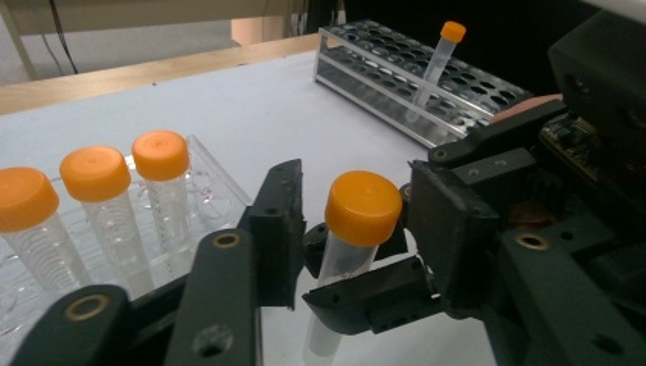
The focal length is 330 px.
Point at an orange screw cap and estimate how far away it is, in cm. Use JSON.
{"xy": [95, 174], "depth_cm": 11.7}
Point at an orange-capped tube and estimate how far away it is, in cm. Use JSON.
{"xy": [34, 232], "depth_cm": 11.2}
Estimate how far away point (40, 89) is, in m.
0.386
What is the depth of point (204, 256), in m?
0.066
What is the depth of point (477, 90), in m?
0.357
